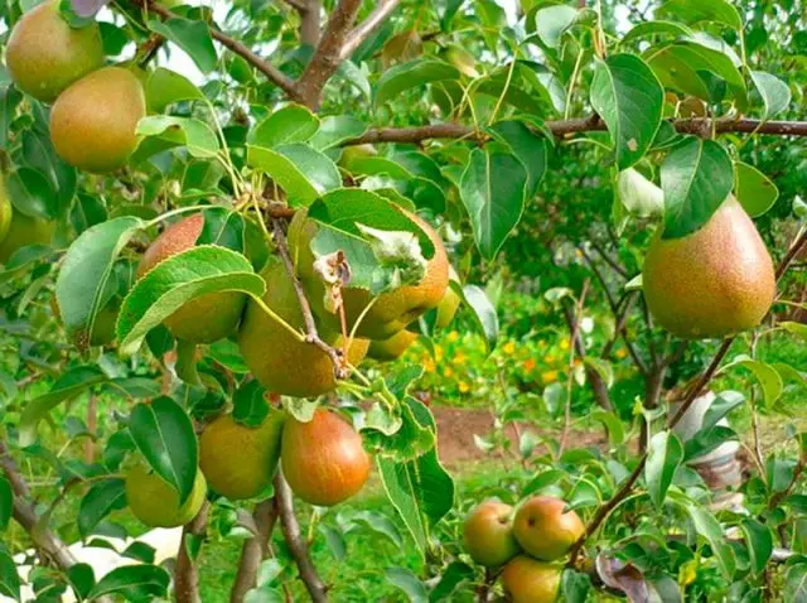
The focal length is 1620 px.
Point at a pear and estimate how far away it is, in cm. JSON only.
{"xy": [710, 276], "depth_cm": 89.3}
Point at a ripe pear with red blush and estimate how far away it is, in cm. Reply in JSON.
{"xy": [323, 459], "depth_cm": 100.4}
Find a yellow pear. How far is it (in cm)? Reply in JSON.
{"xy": [359, 298], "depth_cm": 77.4}
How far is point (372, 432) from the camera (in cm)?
73.4
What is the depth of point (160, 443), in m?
0.979
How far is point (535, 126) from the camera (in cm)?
93.2
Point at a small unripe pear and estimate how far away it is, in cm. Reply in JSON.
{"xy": [98, 120], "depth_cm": 96.3}
